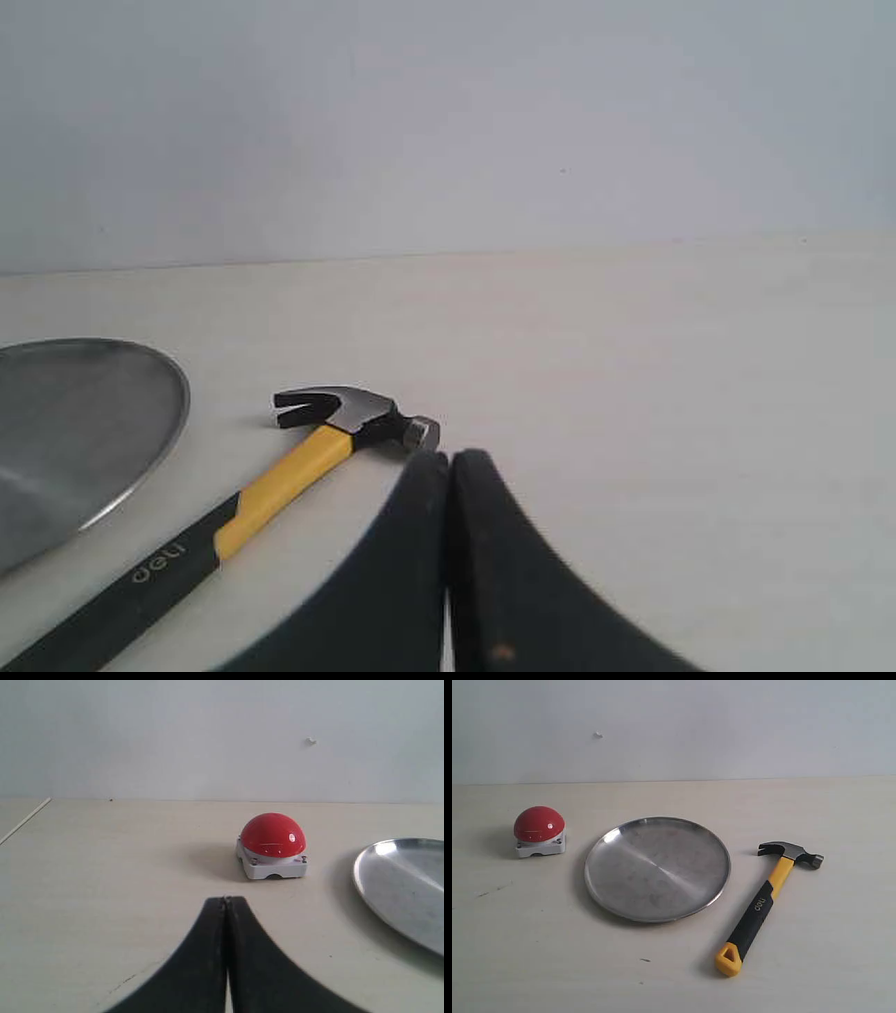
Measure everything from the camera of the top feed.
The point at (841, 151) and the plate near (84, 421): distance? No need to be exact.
Straight-line distance, the point at (841, 151) to the plate near (84, 421): 677 millimeters.
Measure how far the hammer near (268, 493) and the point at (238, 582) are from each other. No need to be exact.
Between the hammer near (268, 493) and the point at (238, 582), the distance is 47 millimeters.
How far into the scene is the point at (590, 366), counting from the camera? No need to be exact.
The depth of the point at (590, 366) is 503 millimeters.
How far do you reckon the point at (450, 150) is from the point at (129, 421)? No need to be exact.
The point at (450, 150) and the point at (129, 421) are 364 millimeters apart.
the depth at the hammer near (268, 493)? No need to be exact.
The camera is separated from the hammer near (268, 493) by 376 millimeters.
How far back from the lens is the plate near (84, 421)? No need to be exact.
From the lens, the plate near (84, 421) is about 467 millimeters away.
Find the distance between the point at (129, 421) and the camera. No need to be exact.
The camera is separated from the point at (129, 421) by 464 millimeters.
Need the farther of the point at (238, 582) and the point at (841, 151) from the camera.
Of the point at (238, 582) and the point at (841, 151), the one sitting further away is the point at (841, 151).
